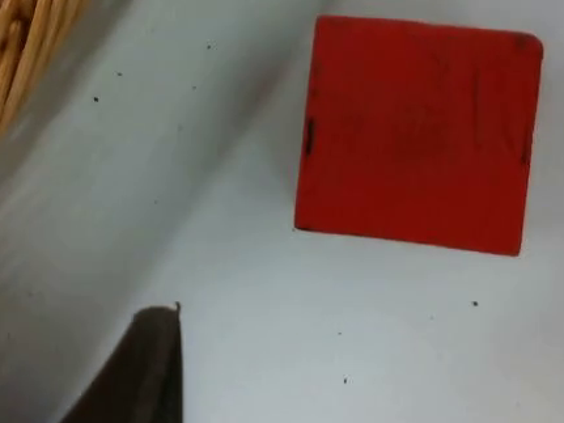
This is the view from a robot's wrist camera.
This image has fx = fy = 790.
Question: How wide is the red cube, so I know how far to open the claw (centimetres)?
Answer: 4.8 cm

